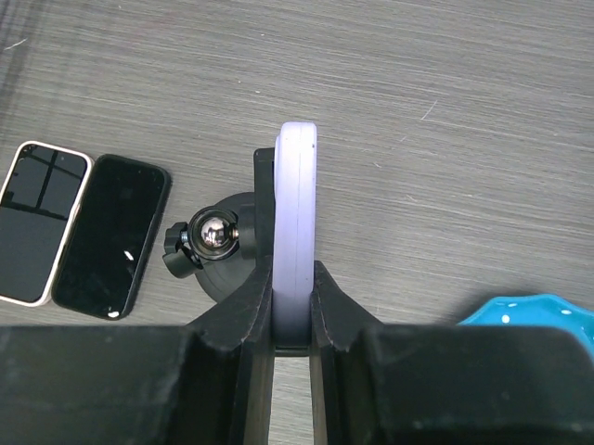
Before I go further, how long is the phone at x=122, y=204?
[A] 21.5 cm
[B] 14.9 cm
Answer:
B
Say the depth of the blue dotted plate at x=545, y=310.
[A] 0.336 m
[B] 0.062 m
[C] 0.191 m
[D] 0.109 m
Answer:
A
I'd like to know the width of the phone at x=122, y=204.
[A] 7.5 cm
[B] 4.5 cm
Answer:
A
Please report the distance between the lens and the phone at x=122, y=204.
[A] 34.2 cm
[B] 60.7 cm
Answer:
A
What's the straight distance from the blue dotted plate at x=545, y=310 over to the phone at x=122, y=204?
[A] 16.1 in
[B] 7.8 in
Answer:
A
